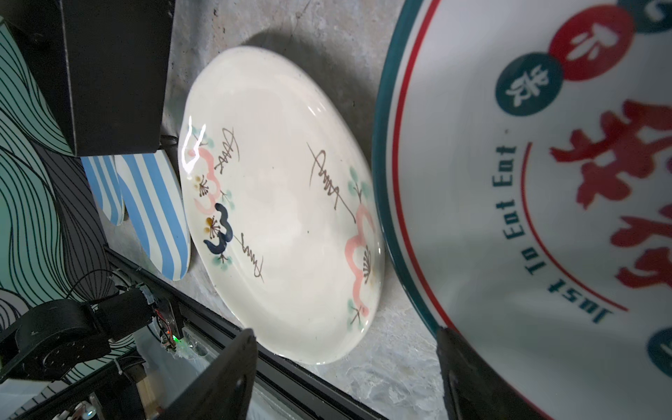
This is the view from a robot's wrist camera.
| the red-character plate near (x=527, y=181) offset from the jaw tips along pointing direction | 2 cm. |
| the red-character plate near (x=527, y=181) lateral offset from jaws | Right: 7 cm. |
